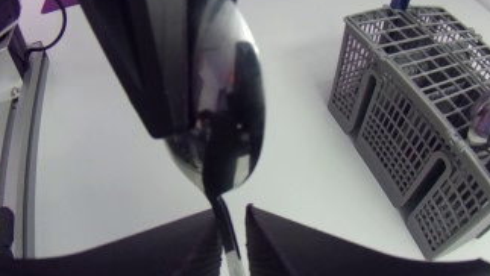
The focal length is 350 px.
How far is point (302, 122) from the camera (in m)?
0.38
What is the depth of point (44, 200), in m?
0.31
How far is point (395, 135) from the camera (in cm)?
28.8
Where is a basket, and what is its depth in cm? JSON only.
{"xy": [420, 67], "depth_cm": 26.6}
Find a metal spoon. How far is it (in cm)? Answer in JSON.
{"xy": [214, 150], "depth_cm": 7.2}
